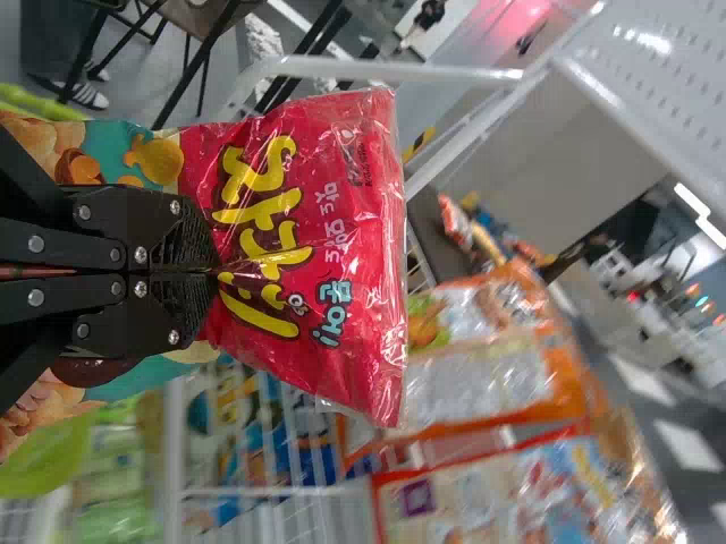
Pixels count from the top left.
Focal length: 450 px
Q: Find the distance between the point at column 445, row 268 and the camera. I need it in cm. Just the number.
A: 138.2
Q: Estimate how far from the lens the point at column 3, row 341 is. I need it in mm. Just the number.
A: 95
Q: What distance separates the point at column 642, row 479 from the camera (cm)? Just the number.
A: 30.5
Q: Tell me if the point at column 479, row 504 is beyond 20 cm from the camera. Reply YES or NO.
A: YES
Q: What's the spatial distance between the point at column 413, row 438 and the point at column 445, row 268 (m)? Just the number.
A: 1.038
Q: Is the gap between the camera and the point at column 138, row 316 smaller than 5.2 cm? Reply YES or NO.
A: NO
